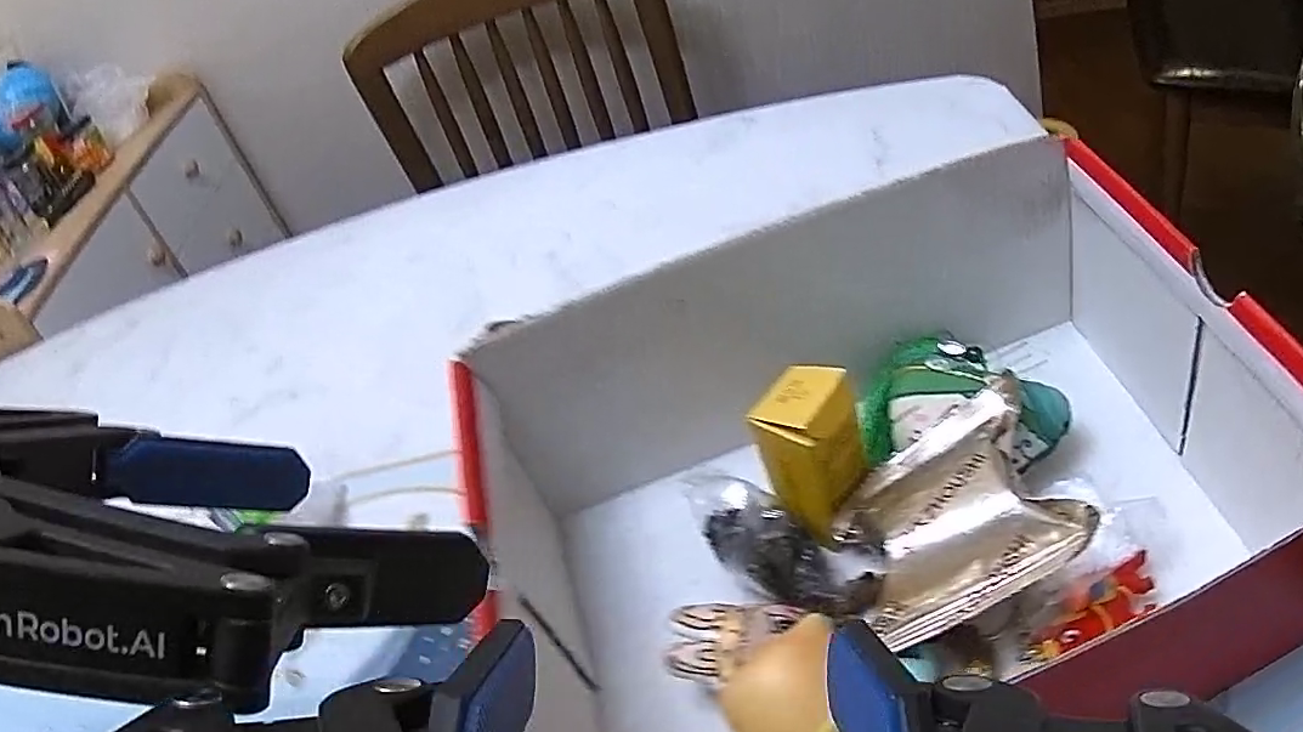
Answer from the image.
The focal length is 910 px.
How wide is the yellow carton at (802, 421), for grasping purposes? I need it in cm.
3.9 cm
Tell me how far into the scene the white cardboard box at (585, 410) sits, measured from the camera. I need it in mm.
393 mm
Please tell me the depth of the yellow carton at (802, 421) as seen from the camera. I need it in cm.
32.5 cm
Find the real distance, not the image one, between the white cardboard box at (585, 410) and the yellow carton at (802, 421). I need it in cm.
10.9 cm
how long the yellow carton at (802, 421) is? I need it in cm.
5.6 cm
